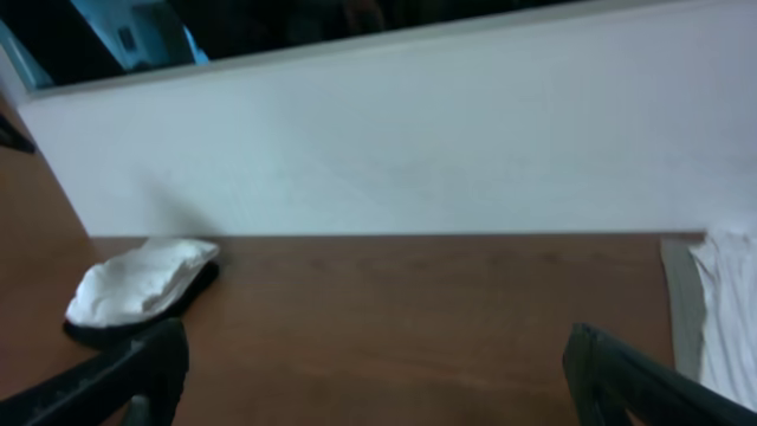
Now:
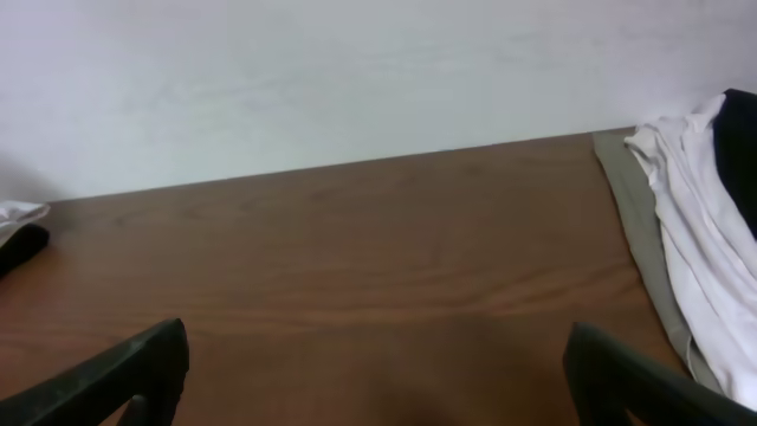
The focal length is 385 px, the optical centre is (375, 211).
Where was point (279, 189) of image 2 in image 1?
[386, 252]
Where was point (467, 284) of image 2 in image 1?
[536, 365]
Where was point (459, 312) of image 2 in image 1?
[528, 388]
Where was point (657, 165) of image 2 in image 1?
[713, 283]
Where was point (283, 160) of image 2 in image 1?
[389, 226]
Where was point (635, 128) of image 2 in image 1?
[705, 235]
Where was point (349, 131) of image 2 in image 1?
[446, 210]
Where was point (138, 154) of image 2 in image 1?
[279, 209]
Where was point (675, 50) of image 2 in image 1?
[748, 174]
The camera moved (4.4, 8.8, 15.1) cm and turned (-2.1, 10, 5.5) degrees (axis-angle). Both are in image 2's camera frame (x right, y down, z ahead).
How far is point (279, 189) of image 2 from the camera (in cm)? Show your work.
Match in image 1: (386, 252)
Lens distortion: small
Without the rotation = (386, 252) rotated by (2.1, -10, -5.5) degrees = (322, 240)
Parallax in y = 240 - 189 = 51 px
Pixels from centre = 240 - 211 = 29 px
Depth = (focal length * move down - pixels from centre * move ahead) / parallax = (385 * 8.8 - 29 * 15.1) / 51 = (3388 - 437.9) / 51 = 2950.1 / 51 = 57.8 cm
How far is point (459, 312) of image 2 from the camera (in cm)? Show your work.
Match in image 1: (528, 388)
Lens distortion: small
Without the rotation = (528, 388) rotated by (2.1, -10, -5.5) degrees = (467, 351)
Parallax in y = 351 - 312 = 39 px
Pixels from centre = 351 - 211 = 140 px
Depth = (focal length * move down - pixels from centre * move ahead) / parallax = (385 * 8.8 - 140 * 15.1) / 39 = (3388 - 2114) / 39 = 1274 / 39 = 32.7 cm
